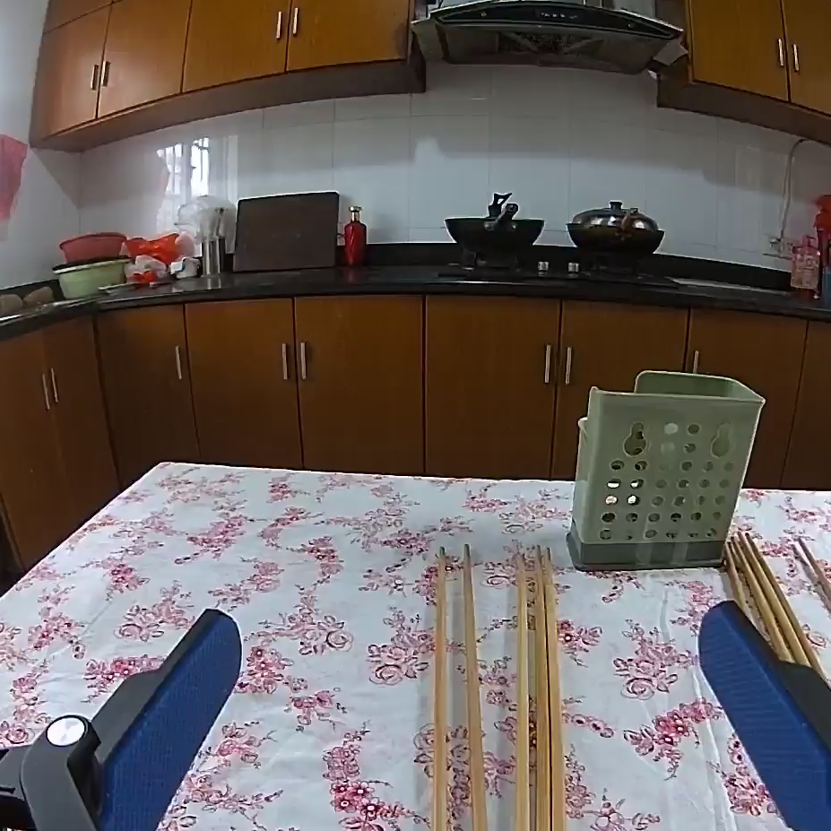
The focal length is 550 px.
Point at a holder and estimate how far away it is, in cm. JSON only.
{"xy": [662, 489], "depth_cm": 39.1}
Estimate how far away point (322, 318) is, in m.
1.509
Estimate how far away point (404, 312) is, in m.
1.498
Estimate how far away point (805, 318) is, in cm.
144.4
